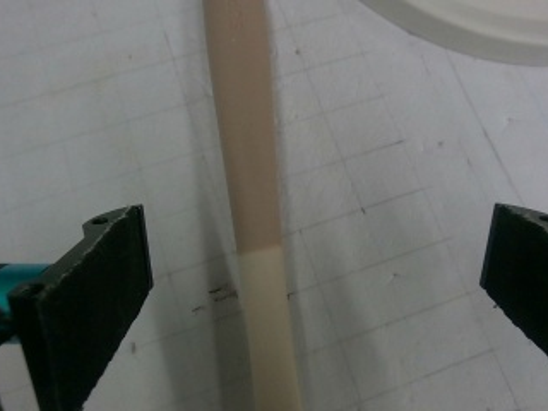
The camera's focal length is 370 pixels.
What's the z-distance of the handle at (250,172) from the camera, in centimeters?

about 11.8 centimeters

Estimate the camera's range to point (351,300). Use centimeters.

about 12.3 centimeters

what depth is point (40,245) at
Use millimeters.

about 125 millimeters

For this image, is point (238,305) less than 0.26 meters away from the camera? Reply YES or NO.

YES

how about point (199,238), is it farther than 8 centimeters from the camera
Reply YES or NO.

YES

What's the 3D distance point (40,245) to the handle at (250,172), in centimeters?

about 7.5 centimeters

